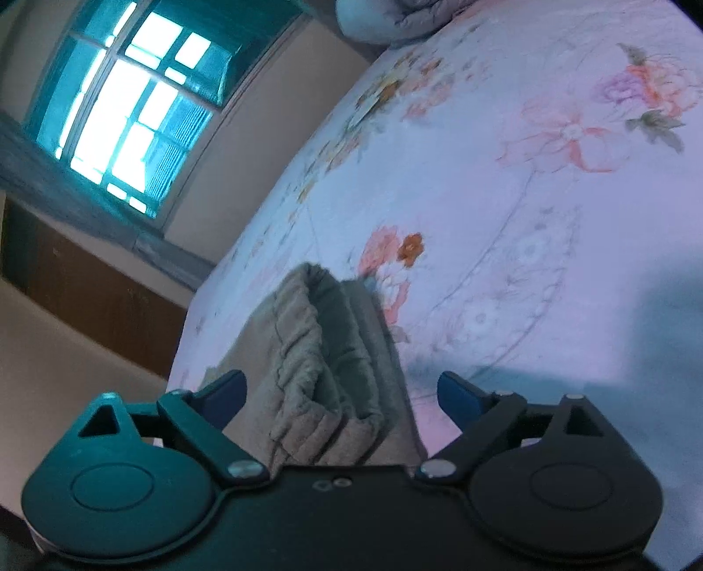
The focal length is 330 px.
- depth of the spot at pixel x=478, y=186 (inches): 8.1
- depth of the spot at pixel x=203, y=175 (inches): 63.1
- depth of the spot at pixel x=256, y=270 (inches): 25.3
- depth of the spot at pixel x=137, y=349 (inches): 85.3
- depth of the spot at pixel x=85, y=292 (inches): 71.9
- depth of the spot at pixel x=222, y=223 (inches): 69.5
